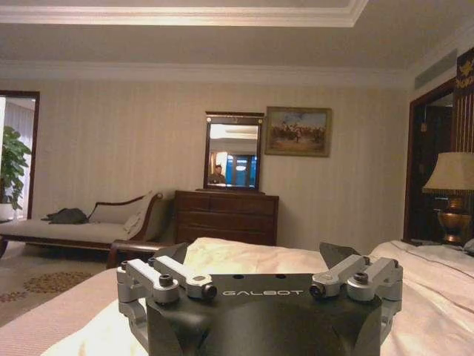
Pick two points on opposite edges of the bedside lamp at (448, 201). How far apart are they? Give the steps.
Actual span: about 68.1 cm
Edge pixels: (448, 153), (448, 242)
Span in pixels = 242 - 153 = 89 px
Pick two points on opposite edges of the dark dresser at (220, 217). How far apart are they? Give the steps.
Actual span: about 109.5 cm
Edge pixels: (176, 216), (277, 219)
Span in pixels = sqrt((277 - 176)^2 + (219 - 216)^2) = 101 px
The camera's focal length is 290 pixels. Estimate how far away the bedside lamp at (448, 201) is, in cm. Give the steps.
Distance = focal length * actual span / span in pixels = 290 * 68.1 / 89 = 221.9 cm
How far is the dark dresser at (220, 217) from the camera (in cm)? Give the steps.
Distance = focal length * actual span / span in pixels = 290 * 109.5 / 101 = 314.4 cm
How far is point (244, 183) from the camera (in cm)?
356.8
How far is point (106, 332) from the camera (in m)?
0.648
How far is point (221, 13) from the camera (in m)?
2.654
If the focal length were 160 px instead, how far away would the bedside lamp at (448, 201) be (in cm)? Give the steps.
Distance = focal length * actual span / span in pixels = 160 * 68.1 / 89 = 122.4 cm
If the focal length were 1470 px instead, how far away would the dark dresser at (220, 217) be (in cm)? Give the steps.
Distance = focal length * actual span / span in pixels = 1470 * 109.5 / 101 = 1593.7 cm
